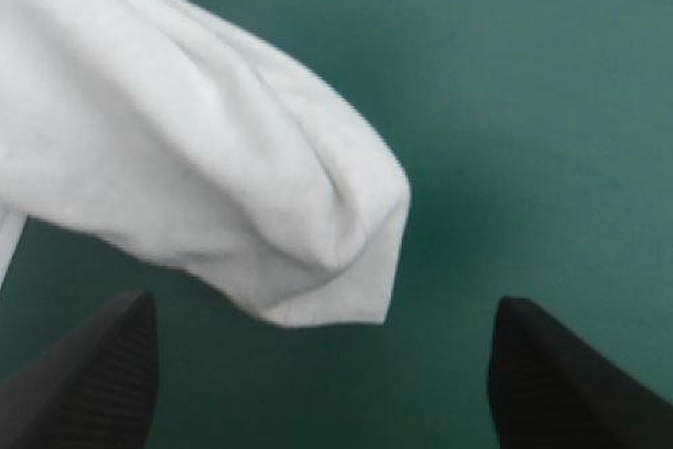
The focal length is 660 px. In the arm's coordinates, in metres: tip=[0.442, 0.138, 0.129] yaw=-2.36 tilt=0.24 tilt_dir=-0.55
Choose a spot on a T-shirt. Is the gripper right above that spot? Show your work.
T-shirt: pixel (293, 214)
Where the gripper would land: (330, 285)
Error right in the image ~ -0.007 m
Error up in the image ~ 0.020 m
Image right, in the arm's axes = (cos(yaw), sin(yaw)) = (cos(-2.36), sin(-2.36)) = (-0.710, -0.704)
Image up, in the arm's axes = (-sin(yaw), cos(yaw)) = (0.704, -0.710)
Move = error right * image right + error up * image up = -0.007 * (-0.710, -0.704) + 0.020 * (0.704, -0.710) = (0.019, -0.009) m
Target = tip + move = (0.442, 0.138) + (0.019, -0.009) = (0.461, 0.129) m
Distance to move = sqrt(0.019**2 + (-0.009)**2) = 0.021 m
Lined up (within 0.02 m)? 0.021 >= 0.02, so no
